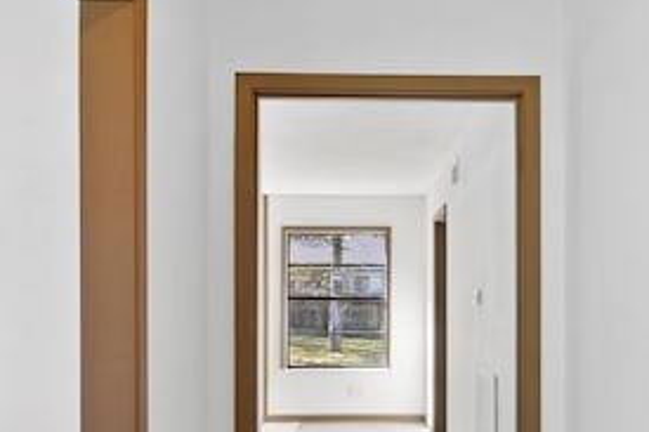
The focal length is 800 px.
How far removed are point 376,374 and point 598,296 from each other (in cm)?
649

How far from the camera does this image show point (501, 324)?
4.04m

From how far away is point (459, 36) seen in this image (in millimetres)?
2837

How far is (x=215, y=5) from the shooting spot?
2.88m

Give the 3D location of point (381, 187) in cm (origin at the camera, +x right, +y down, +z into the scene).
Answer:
(58, -27, 803)

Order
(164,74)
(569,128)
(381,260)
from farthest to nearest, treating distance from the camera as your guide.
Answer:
(381,260), (569,128), (164,74)

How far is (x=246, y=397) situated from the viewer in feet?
8.95

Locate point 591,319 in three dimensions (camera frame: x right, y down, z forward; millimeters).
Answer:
(818, 318, 2370)

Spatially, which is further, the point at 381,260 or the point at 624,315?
the point at 381,260

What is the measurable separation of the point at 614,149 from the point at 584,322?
1.89 ft

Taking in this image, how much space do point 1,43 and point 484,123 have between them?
2.64 metres

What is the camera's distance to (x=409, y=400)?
8.56m

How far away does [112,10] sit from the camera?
1.87 m

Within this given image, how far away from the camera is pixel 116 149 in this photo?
1826 mm

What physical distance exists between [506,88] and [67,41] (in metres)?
1.47

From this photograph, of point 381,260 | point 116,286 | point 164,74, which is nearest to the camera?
point 116,286

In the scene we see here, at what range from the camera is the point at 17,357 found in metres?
2.70

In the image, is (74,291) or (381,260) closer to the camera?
(74,291)

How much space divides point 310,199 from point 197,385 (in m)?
6.32

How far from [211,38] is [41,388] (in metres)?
1.30

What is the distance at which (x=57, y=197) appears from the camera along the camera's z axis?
274cm

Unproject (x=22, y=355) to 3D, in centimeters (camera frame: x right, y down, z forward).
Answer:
(-98, 47, 270)
